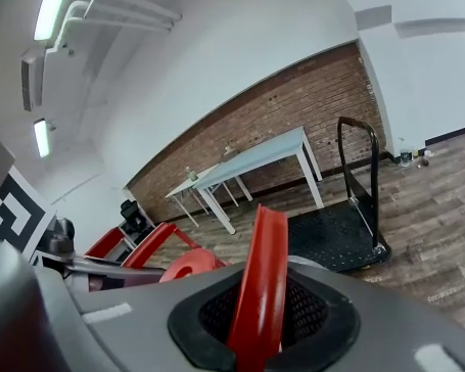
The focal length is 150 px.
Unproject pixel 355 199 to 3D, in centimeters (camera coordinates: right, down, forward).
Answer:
(91.9, 10.0, 93.1)

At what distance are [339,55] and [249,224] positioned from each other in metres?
2.222

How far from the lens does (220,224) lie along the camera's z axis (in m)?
2.338

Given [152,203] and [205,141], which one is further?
[152,203]

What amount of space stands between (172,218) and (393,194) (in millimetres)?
4237

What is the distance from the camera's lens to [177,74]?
1.889m

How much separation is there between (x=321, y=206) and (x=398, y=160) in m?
1.105

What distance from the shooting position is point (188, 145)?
2.515 metres

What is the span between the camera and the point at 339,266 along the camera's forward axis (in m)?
0.657

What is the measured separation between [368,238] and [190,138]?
2532 mm

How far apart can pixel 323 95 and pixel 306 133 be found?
0.479 metres

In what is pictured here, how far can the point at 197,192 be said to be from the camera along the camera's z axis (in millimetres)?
2956

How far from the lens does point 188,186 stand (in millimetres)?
2050

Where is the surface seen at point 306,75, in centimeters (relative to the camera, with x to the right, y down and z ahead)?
(74.7, -122.2, 134.3)

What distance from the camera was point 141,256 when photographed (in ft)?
0.493

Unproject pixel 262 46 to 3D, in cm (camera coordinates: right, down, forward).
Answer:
(23.8, -149.6, 129.9)

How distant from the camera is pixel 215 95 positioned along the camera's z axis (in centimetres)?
181.3

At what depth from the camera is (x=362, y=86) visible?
109.6 centimetres

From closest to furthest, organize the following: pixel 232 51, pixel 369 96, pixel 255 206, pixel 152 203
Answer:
pixel 369 96
pixel 232 51
pixel 255 206
pixel 152 203

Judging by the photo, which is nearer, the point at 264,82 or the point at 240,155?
the point at 264,82

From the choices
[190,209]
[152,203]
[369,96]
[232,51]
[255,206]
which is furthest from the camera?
[152,203]

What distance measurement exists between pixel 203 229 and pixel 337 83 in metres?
2.713
